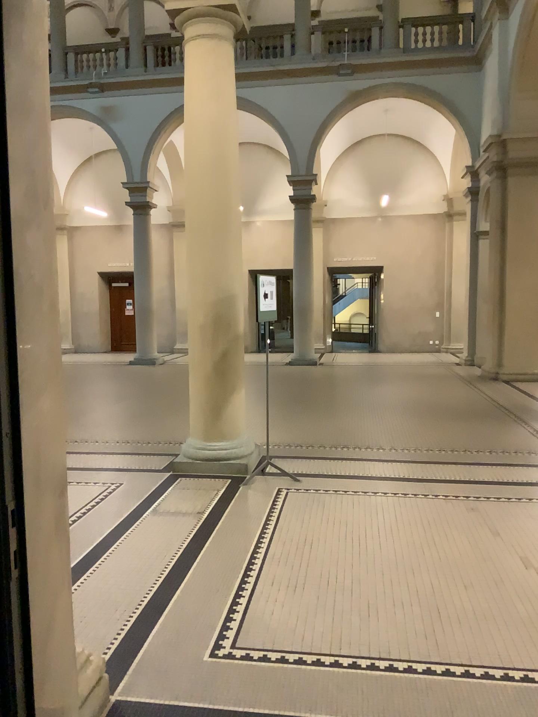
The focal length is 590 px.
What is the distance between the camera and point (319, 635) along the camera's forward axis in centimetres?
278

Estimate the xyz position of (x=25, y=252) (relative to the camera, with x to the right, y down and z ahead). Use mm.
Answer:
(-604, -246, 1481)

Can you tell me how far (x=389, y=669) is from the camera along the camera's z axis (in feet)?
8.31

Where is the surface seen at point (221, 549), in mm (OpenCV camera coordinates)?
(-296, 1263, 3785)

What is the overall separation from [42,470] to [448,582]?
248 centimetres

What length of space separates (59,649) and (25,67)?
5.20 feet

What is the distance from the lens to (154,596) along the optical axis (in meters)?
3.18

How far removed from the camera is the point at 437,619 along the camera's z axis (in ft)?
9.61

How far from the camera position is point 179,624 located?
290cm

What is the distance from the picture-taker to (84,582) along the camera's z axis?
3.36 meters

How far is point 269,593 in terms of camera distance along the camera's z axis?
126 inches

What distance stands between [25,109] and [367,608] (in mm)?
2720

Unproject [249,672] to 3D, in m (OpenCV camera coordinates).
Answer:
(-0.08, 1.37, 2.53)

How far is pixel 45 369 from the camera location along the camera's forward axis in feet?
5.29

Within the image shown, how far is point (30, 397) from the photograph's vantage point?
58.8 inches

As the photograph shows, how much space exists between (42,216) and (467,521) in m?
3.69
